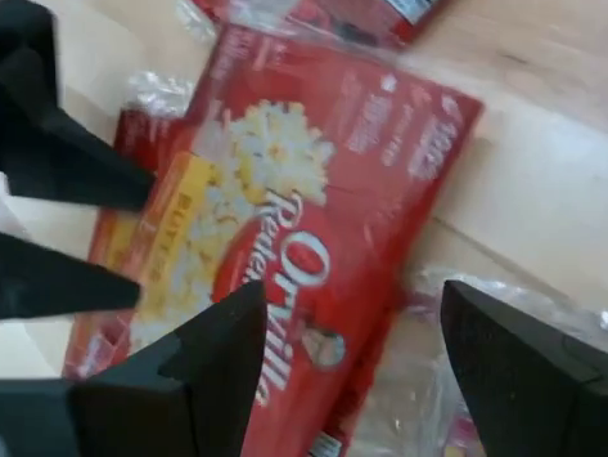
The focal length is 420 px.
What about the popcorn bag @ (x=296, y=188), within 3.1 centimetres of the jaw tips? Yes or no?
No.
